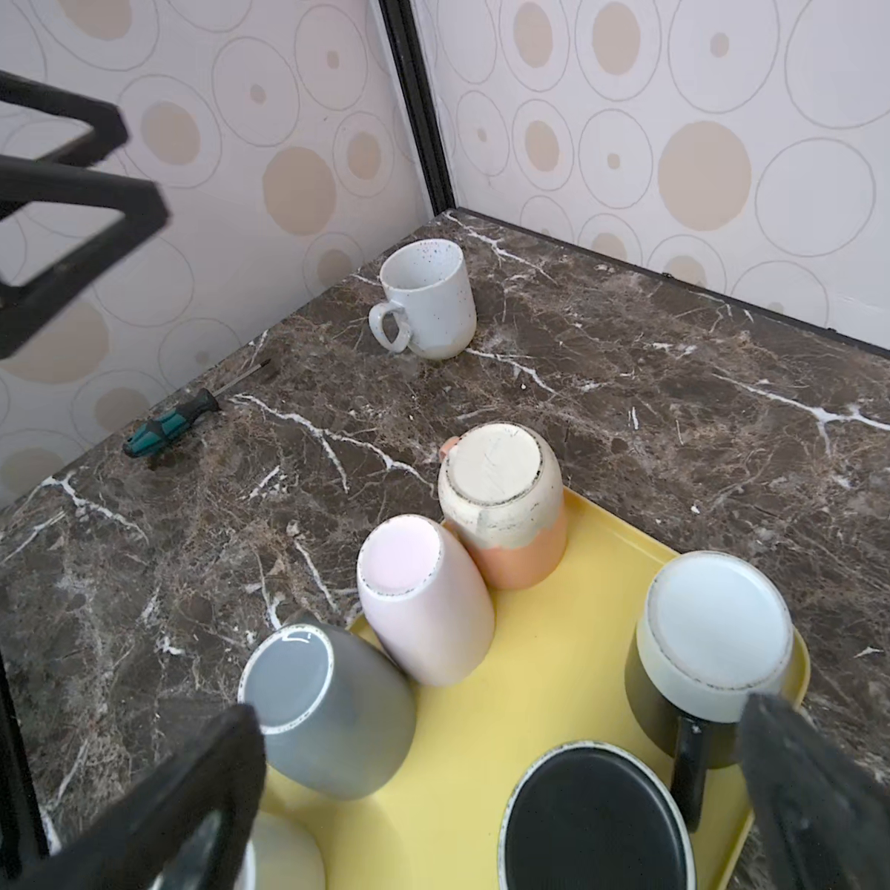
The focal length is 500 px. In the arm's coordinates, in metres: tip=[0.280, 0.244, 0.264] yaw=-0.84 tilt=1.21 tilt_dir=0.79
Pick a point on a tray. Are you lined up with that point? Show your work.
Tray: pixel (541, 696)
Where the gripper would land if lowered straight down: (559, 834)
Offset right in the picture ≈ -0.011 m
Offset up in the picture ≈ 0.079 m
Picture right, in the arm's axes = (cos(yaw), sin(yaw)) = (cos(-0.84), sin(-0.84)) = (0.667, -0.745)
Picture up, in the arm's axes = (-sin(yaw), cos(yaw)) = (0.745, 0.667)
Move = offset right * picture right + offset up * picture up = -0.011 * (0.667, -0.745) + 0.079 * (0.745, 0.667) = (0.052, 0.061) m
New position = tip + move = (0.280, 0.244) + (0.052, 0.061) = (0.332, 0.305) m
Distance to move = sqrt(0.052^2 + 0.061^2) = 0.080 m
Lined up (within 0.02 m)? 0.080 >= 0.02, so no
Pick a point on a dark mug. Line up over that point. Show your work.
Dark mug: pixel (709, 653)
Where the gripper would land if lowered straight down: (559, 834)
Offset right in the picture ≈ 0.078 m
Offset up in the picture ≈ 0.062 m
Picture right, in the arm's axes = (cos(yaw), sin(yaw)) = (cos(-0.84), sin(-0.84)) = (0.667, -0.745)
Picture up, in the arm's axes = (-sin(yaw), cos(yaw)) = (0.745, 0.667)
Move = offset right * picture right + offset up * picture up = 0.078 * (0.667, -0.745) + 0.062 * (0.745, 0.667) = (0.098, -0.017) m
New position = tip + move = (0.280, 0.244) + (0.098, -0.017) = (0.378, 0.227) m
Distance to move = sqrt(0.098^2 + (-0.017)^2) = 0.099 m
Lined up already (within 0.02 m)? 0.099 >= 0.02, so no
